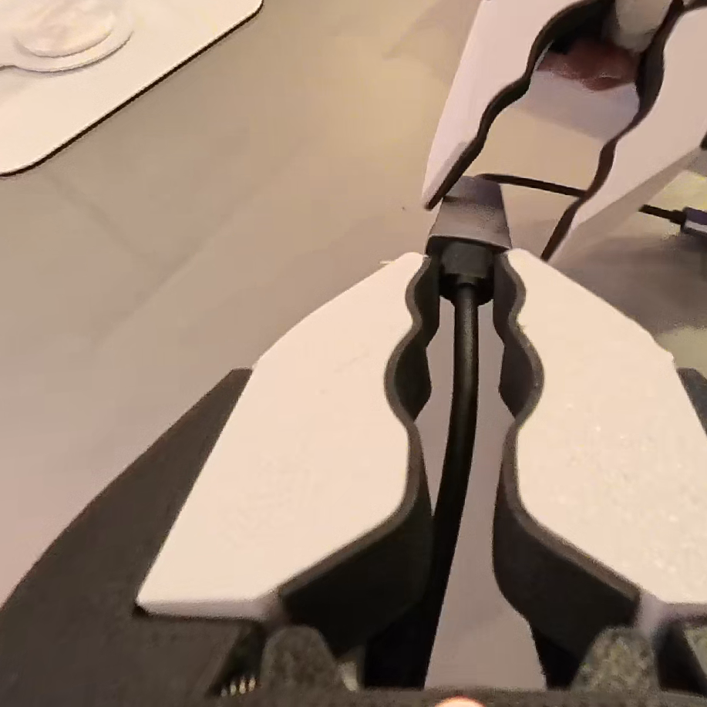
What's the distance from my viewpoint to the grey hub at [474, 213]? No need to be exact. 16 centimeters.
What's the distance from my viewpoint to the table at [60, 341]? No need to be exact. 32 centimeters.
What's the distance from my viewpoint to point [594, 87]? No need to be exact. 25 centimeters.
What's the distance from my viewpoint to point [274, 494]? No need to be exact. 8 centimeters.
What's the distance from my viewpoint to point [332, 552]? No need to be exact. 7 centimeters.
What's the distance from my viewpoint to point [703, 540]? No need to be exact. 6 centimeters.
